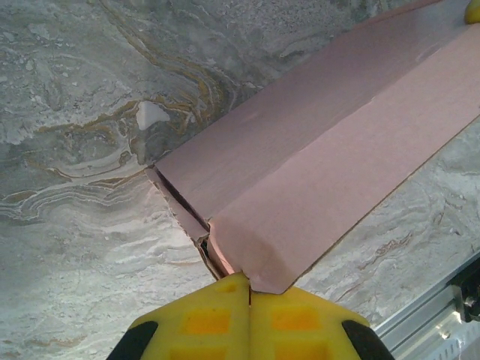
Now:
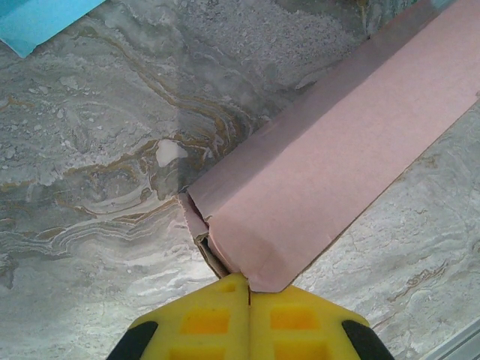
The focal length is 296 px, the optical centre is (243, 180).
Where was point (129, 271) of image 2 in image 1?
[106, 238]
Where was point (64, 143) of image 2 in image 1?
[34, 99]
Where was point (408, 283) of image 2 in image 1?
[377, 252]
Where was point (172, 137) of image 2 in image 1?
[153, 99]
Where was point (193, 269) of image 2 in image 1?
[174, 237]
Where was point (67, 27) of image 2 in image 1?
out of view
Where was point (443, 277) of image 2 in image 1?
[407, 247]
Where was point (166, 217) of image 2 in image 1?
[147, 183]
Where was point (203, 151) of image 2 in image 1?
[186, 115]
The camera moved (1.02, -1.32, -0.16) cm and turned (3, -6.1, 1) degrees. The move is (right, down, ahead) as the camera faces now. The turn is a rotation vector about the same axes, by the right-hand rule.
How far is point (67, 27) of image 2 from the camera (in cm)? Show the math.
Match in image 1: out of view, so can't triangulate
Depth ≈ 18.3 cm
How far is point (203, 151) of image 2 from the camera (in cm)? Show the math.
Match in image 1: (186, 115)
Lens distortion: small
Without the rotation = (186, 115) rotated by (-3, 6.1, -1) degrees = (218, 133)
Parallax in y = 133 - 151 = -18 px
Pixels from centre = 133 - 180 = -47 px
Depth = (focal length · move down - pixels from centre · move ahead) / parallax = (296 · (-1.32) - (-47) · (-0.16)) / (-18) = (-390.72 - 7.52) / (-18) = -398.24 / (-18) = 22.1 cm
